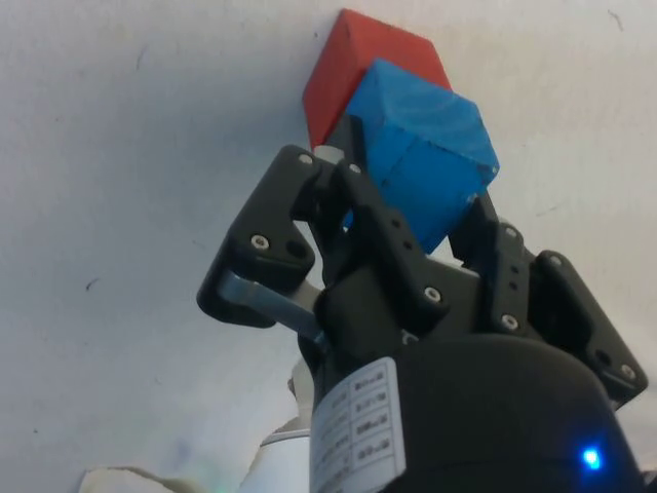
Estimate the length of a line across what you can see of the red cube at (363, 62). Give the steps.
Physical span ~ 6.1 cm
Edge pixels: (305, 87), (424, 38)
Apparent span = sqrt((424 - 305)**2 + (87 - 38)**2) = 129 px
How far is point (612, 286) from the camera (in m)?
0.473
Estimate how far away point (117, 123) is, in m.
0.317
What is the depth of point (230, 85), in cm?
30.8
